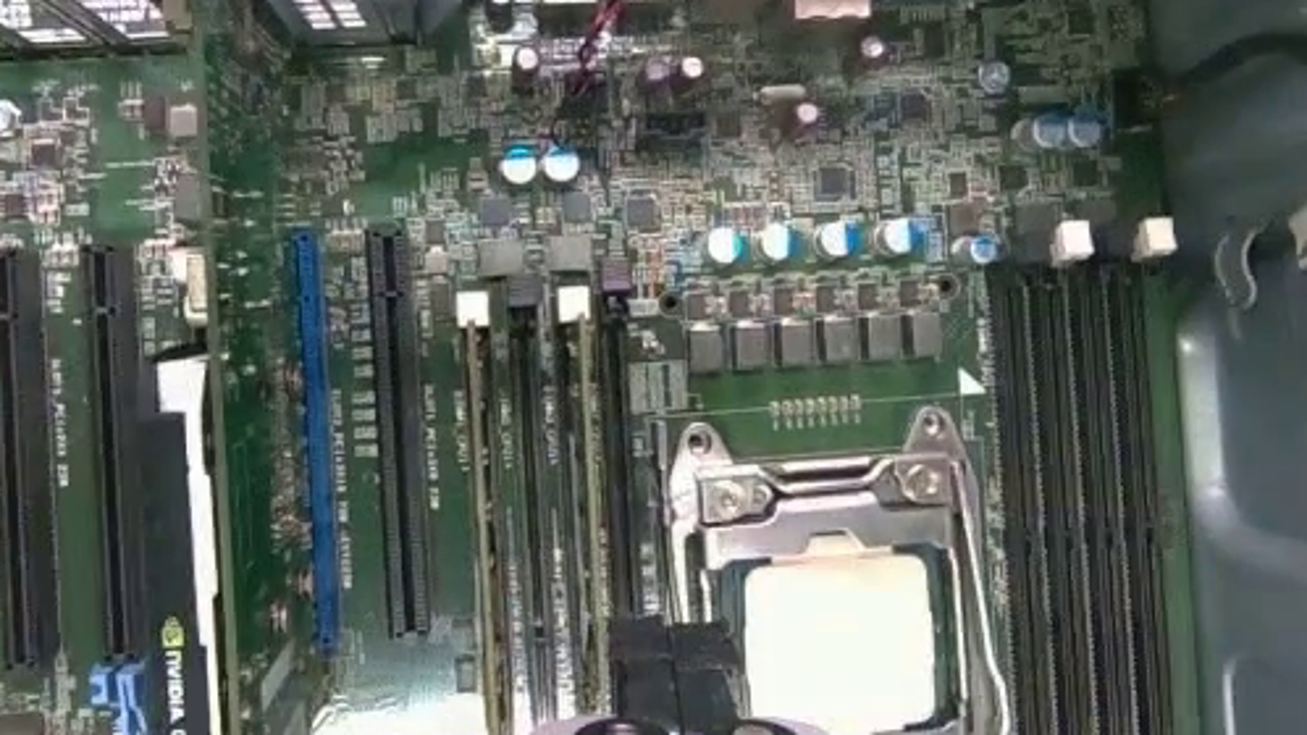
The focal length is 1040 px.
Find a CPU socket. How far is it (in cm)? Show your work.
Pixel: (830, 584)
Edges: (677, 613), (979, 571)
Size in the image = √((979 − 677)² + (613 − 571)²) = 305 px
True size ≈ 7.2 cm
Depth = focal length × true size ÷ size in the image = 1040 × 7.2 ÷ 305 = 24.6 cm
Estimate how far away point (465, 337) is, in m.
0.234
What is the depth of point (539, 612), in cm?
23.5
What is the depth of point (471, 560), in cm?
23.5
